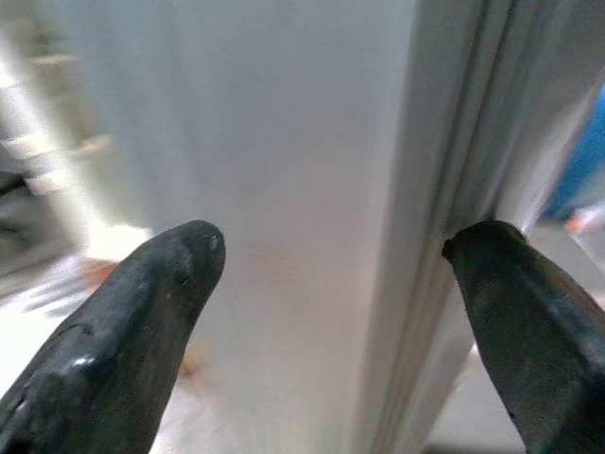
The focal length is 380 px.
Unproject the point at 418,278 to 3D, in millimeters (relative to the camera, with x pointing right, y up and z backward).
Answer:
(36, -17, -117)

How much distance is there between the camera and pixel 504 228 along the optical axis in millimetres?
85

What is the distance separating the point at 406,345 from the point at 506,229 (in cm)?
7.2

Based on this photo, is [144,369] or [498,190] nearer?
[144,369]

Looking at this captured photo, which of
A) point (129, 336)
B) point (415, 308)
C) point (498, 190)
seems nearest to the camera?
point (129, 336)

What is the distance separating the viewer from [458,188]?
0.096 meters

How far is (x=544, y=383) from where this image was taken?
0.065 metres

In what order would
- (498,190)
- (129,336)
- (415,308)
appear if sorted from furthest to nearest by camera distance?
(415,308)
(498,190)
(129,336)

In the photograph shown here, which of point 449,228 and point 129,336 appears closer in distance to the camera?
point 129,336

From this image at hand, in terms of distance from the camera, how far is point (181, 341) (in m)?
0.082

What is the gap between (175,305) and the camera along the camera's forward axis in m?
0.072

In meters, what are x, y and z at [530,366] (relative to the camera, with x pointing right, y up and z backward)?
(0.041, -0.026, -0.067)

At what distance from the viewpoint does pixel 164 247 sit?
0.091 meters

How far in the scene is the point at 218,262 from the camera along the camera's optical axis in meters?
0.099

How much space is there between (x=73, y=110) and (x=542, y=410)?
89.5 cm

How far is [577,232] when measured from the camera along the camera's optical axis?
64.2cm

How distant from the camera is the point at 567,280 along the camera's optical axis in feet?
0.283

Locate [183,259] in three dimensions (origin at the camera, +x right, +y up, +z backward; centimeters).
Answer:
(-2.6, -0.8, -8.5)

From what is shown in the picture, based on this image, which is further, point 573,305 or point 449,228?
point 449,228

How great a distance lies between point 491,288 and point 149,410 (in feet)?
0.241
